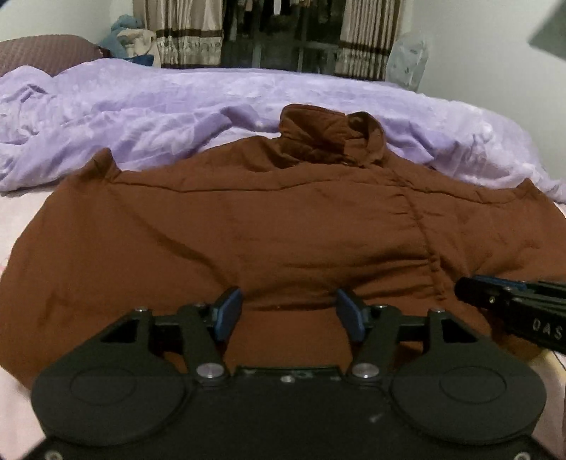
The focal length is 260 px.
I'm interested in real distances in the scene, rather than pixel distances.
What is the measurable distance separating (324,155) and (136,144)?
284 mm

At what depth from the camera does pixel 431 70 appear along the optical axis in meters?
1.672

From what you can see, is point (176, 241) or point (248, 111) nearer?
point (176, 241)

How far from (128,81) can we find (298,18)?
238.6 cm

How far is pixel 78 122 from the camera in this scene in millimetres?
312

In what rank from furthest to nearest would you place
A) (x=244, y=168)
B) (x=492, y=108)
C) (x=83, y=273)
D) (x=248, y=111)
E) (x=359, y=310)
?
(x=492, y=108) > (x=248, y=111) > (x=244, y=168) > (x=83, y=273) > (x=359, y=310)

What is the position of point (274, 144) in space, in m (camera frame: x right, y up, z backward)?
(-0.019, 0.111, -0.327)

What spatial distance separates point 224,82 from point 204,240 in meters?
0.559

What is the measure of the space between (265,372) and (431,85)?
7.909 ft

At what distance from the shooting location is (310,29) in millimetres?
2477

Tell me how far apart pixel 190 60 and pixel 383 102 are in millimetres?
1926

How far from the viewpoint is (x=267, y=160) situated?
32.2 centimetres

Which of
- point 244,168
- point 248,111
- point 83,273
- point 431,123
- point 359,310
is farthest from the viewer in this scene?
point 431,123

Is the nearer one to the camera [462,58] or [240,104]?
[240,104]

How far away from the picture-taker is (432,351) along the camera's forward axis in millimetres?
62

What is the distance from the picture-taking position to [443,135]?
0.441 m

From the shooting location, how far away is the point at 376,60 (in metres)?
1.970

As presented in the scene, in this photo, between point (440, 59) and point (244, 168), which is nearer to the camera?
point (244, 168)

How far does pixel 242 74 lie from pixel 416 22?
88.76 inches

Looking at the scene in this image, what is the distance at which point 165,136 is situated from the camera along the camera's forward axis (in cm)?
34.1

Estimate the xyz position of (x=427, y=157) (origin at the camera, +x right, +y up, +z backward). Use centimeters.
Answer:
(25.4, 13.6, -42.6)

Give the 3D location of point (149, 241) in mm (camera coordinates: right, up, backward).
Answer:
(-105, -8, -178)

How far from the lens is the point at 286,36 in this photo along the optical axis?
8.424ft
